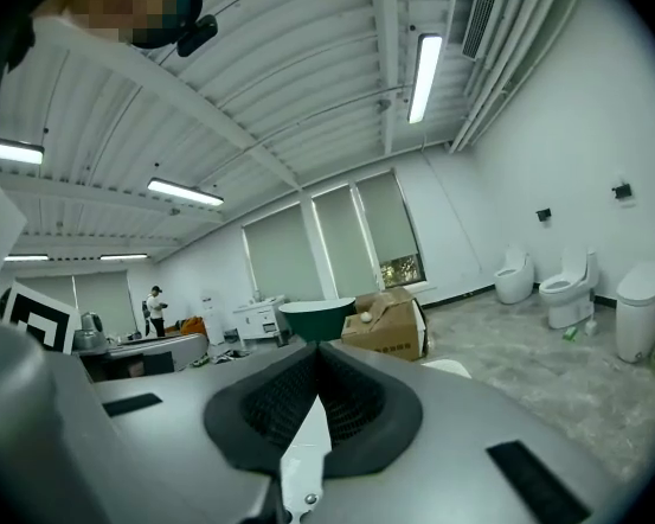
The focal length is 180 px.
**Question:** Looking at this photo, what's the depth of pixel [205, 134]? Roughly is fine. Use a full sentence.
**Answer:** In this image, the depth of pixel [205, 134] is roughly 1.5 m.

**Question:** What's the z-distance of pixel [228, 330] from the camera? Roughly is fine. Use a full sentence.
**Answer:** From where the picture was taken, pixel [228, 330] is about 3.9 m away.

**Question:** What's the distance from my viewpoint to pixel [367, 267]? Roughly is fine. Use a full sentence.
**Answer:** Seen from the camera, pixel [367, 267] lies at a depth of 3.2 m.

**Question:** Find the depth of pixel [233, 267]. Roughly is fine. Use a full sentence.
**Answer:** Along the camera's viewing axis, pixel [233, 267] is 3.8 m out.

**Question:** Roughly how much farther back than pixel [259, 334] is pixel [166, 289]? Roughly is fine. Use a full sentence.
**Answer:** Relative to pixel [259, 334], pixel [166, 289] is further back by 1.4 m.

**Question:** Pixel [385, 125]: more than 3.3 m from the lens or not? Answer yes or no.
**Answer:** no

